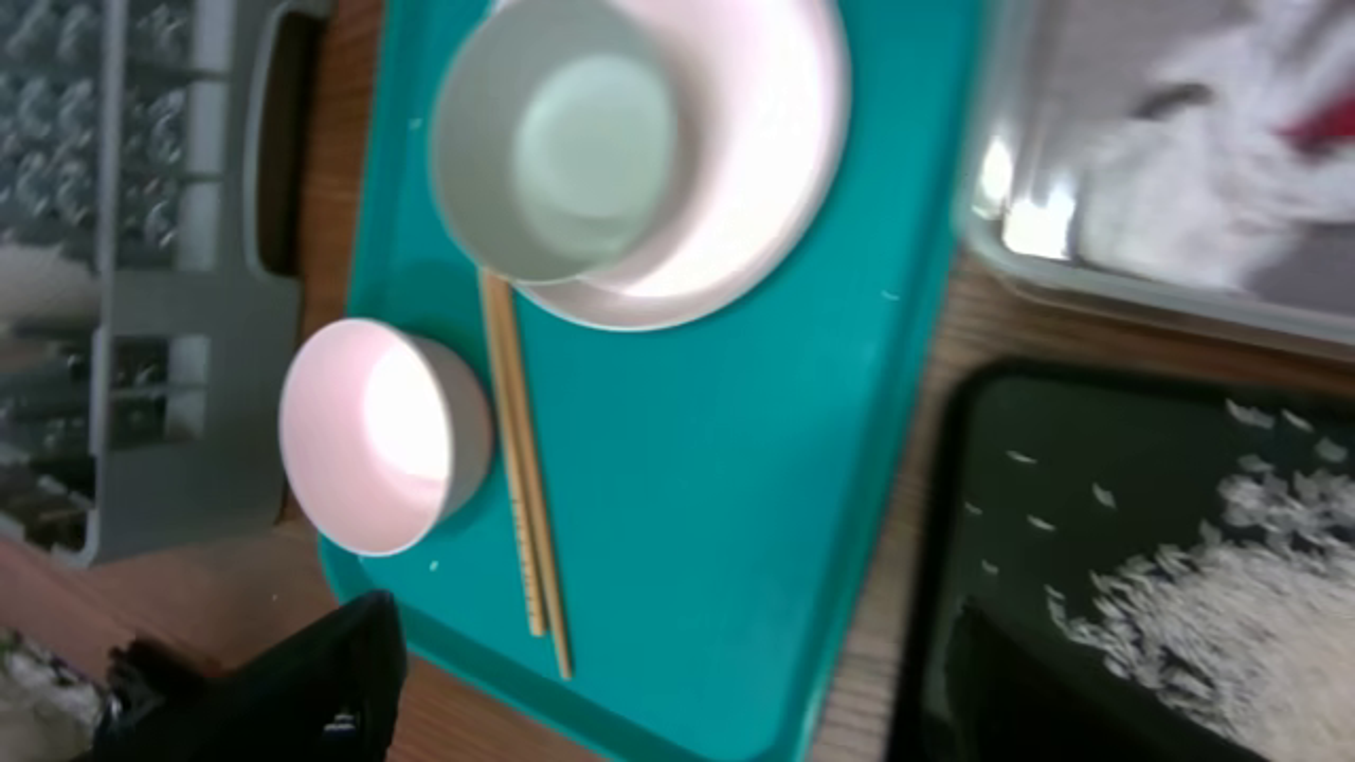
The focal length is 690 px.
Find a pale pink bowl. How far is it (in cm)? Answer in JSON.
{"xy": [384, 426], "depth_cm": 39.2}
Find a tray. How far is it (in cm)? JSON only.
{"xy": [723, 424], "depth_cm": 31.6}
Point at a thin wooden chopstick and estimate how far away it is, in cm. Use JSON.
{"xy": [519, 441], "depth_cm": 35.9}
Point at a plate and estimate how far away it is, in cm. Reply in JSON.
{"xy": [754, 51], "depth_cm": 28.6}
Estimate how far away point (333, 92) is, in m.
0.403
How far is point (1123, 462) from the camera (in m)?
0.251
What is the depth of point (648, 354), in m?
0.328
